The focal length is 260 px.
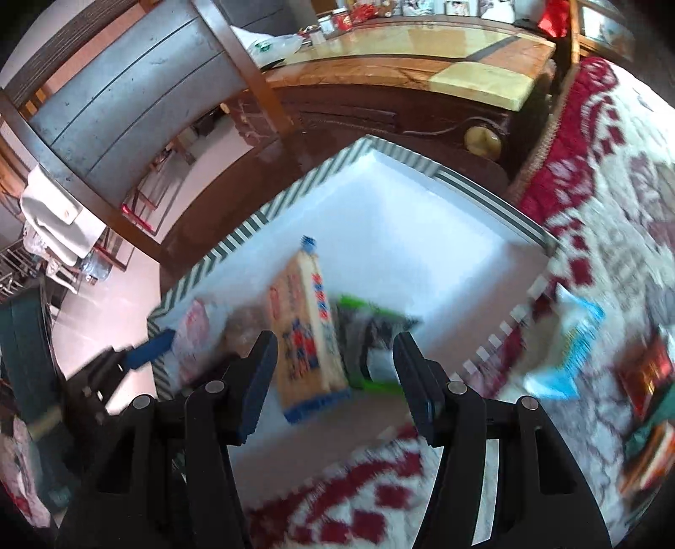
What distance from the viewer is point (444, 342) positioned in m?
0.16

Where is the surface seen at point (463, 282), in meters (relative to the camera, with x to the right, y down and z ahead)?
(0.096, 0.005, 0.178)

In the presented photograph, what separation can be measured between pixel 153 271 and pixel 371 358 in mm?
1412

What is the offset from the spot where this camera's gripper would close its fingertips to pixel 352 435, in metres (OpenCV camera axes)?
(0.011, 0.071, 0.023)

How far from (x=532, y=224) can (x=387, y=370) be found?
14.5 cm

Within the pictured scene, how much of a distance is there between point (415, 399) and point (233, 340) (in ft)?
0.50

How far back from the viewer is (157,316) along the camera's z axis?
0.24 m

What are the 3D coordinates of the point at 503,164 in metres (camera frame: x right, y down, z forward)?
(0.321, -0.212, 0.386)

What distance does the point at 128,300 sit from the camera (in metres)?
1.15

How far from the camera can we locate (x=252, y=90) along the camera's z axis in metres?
0.33

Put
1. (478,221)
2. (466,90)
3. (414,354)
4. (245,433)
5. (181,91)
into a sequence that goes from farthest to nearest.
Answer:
1. (466,90)
2. (181,91)
3. (478,221)
4. (414,354)
5. (245,433)

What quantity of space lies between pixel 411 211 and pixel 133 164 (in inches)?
15.87

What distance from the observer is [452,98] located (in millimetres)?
355

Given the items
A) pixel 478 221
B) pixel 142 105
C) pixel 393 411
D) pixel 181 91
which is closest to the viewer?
pixel 393 411

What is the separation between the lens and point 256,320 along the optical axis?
0.21 metres

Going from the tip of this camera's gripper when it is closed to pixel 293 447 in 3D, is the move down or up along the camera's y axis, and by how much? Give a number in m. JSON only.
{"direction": "down", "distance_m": 0.089}

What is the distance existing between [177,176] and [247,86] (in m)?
1.79

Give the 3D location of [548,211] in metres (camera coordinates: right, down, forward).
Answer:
(0.216, -0.065, 0.191)

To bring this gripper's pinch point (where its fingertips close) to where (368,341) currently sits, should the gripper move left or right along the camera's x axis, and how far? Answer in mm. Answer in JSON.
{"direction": "right", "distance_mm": 20}

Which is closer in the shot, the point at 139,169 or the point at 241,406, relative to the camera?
the point at 241,406

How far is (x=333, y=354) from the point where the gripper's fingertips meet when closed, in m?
0.03

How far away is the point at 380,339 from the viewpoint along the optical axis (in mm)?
155

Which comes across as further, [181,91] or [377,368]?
[181,91]

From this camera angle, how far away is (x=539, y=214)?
19.5 cm

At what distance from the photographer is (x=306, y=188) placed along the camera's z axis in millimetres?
260

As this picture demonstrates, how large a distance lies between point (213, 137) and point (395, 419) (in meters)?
2.33

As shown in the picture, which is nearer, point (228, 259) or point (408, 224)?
point (408, 224)
